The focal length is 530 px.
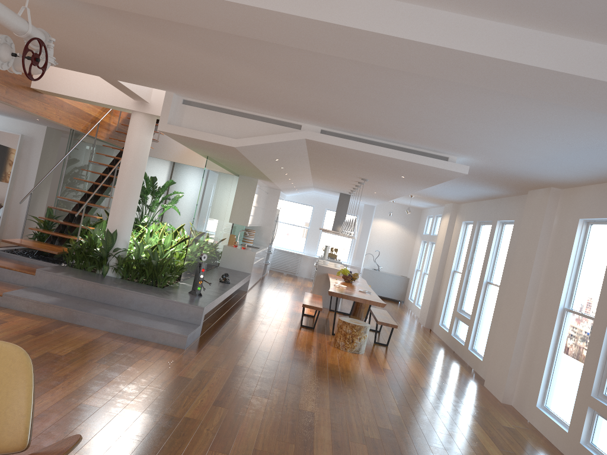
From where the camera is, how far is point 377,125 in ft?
16.7

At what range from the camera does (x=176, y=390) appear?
4.48 meters

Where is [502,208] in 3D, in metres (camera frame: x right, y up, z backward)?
(3.16, 0.31, -8.33)

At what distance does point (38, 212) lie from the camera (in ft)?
34.9

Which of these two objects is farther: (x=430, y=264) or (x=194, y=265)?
(x=430, y=264)

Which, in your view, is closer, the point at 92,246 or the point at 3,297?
the point at 3,297

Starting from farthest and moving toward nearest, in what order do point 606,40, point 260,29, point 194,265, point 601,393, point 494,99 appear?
point 194,265, point 601,393, point 494,99, point 260,29, point 606,40

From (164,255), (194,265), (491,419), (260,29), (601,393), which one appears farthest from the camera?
(194,265)

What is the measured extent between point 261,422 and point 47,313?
9.74ft

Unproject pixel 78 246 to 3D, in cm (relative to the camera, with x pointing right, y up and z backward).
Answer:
(-294, -24, -686)

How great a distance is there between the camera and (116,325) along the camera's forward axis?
5720 mm

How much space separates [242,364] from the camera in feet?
18.5

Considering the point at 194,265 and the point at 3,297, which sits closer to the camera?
the point at 3,297

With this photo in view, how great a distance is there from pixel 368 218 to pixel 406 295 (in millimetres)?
2556

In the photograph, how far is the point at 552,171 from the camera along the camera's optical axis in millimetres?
5437

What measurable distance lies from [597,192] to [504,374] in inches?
98.2

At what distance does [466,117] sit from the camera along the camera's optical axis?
4071 millimetres

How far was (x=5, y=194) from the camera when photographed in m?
10.1

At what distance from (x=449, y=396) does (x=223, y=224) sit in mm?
5494

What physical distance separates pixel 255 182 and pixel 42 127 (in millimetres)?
4273

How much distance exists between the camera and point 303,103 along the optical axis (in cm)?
487

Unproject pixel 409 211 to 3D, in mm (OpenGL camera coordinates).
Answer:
(2322, 356, -11473)

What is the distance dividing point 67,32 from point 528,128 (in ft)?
12.1
